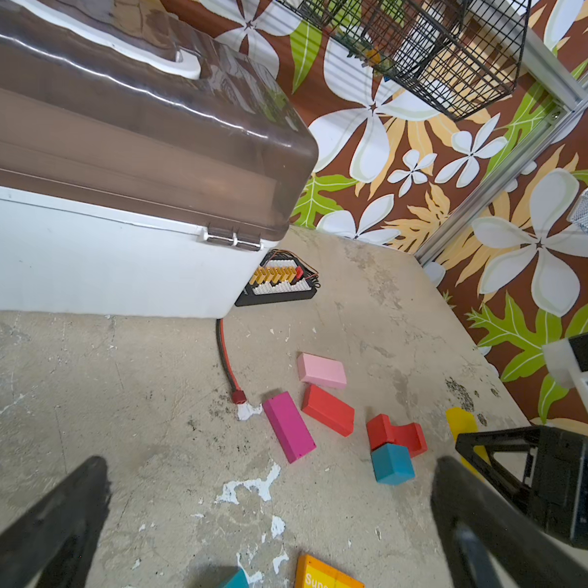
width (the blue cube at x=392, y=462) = 0.041 m
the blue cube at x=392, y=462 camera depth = 0.348 m
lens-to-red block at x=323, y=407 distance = 0.369 m
